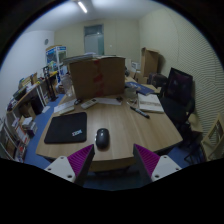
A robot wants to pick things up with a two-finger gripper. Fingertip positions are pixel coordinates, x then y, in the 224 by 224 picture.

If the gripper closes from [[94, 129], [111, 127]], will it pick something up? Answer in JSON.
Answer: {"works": false, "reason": "misses"}

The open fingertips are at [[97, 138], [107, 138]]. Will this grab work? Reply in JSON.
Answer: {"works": false, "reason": "too_narrow"}

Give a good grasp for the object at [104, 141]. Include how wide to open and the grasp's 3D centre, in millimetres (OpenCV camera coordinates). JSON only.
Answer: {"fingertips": [[93, 139], [111, 138]], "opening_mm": 78, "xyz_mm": [-42, 121, 373]}

